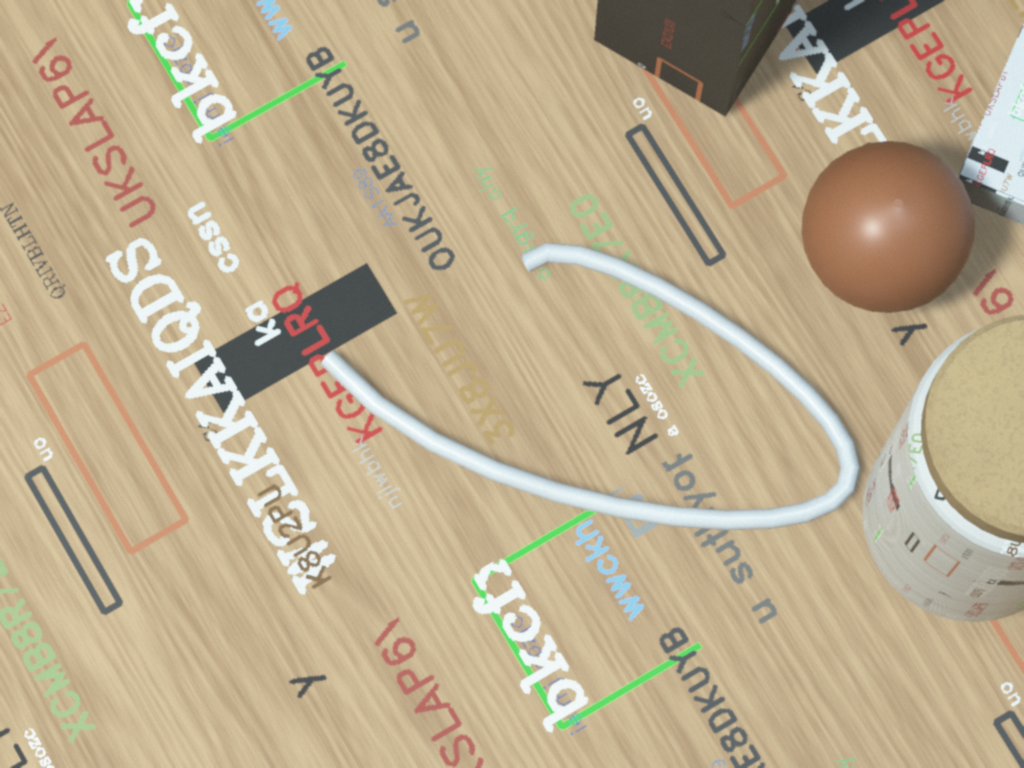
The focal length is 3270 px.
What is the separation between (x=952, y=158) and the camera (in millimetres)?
1113

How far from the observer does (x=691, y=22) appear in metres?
1.05

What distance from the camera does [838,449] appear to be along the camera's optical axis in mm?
1085

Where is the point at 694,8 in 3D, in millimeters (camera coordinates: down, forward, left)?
(-119, 1036, -58)

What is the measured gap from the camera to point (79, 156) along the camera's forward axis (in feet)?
3.65

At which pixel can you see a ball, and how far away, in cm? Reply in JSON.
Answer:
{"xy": [888, 227], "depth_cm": 105.0}

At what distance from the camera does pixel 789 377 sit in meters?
1.09

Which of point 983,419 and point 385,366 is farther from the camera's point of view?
point 385,366

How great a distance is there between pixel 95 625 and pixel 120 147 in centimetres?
16.4

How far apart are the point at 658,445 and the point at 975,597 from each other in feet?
0.41

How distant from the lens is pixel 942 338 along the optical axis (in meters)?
1.10

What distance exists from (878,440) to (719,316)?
0.07 m

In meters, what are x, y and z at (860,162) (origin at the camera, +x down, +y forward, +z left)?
(-0.072, 1.061, -0.113)

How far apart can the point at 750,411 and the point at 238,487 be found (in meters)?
0.17

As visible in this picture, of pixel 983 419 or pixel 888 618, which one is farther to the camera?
pixel 888 618

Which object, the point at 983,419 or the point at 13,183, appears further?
the point at 13,183

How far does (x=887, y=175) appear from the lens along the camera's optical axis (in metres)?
1.05

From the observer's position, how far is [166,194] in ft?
3.64
